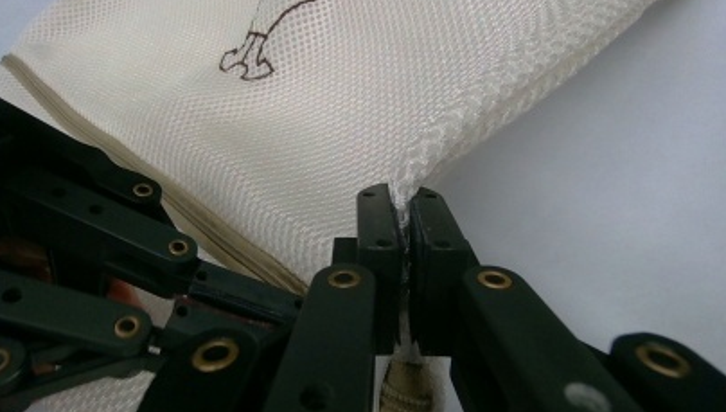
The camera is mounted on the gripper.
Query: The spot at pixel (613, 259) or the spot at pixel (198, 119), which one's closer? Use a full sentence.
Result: Between the spot at pixel (613, 259) and the spot at pixel (198, 119), the nearer to the camera turns out to be the spot at pixel (613, 259).
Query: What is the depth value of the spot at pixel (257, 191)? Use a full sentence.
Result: From the viewpoint of this photo, the spot at pixel (257, 191) is 17.1 centimeters away.
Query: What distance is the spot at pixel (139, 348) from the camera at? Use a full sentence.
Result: From the lens, the spot at pixel (139, 348) is about 9.2 centimeters away.
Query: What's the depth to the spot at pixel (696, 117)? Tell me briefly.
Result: The depth of the spot at pixel (696, 117) is 15.7 centimeters.
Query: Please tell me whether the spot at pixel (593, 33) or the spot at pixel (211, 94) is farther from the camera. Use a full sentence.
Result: Seen from the camera, of the spot at pixel (593, 33) and the spot at pixel (211, 94) the further one is the spot at pixel (211, 94).
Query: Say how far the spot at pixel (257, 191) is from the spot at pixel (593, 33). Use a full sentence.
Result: In the real scene, the spot at pixel (257, 191) and the spot at pixel (593, 33) are separated by 14.4 centimeters, point to point.
